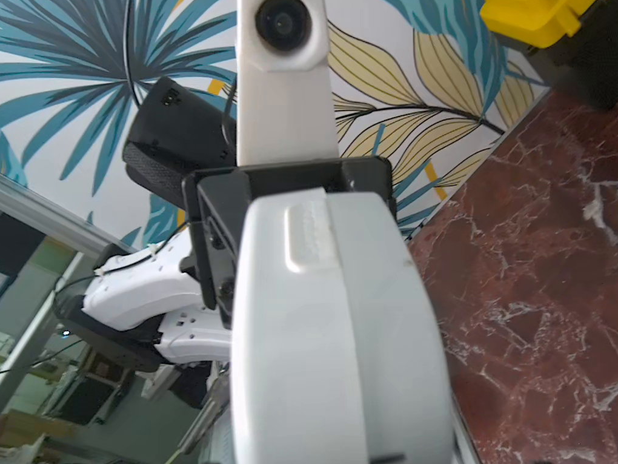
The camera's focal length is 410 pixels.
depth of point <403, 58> 62.7 cm
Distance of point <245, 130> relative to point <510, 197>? 47.3 cm
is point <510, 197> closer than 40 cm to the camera no
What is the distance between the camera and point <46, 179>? 68.8 cm
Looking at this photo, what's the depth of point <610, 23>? 40.6 cm
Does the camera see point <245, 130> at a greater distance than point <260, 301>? yes
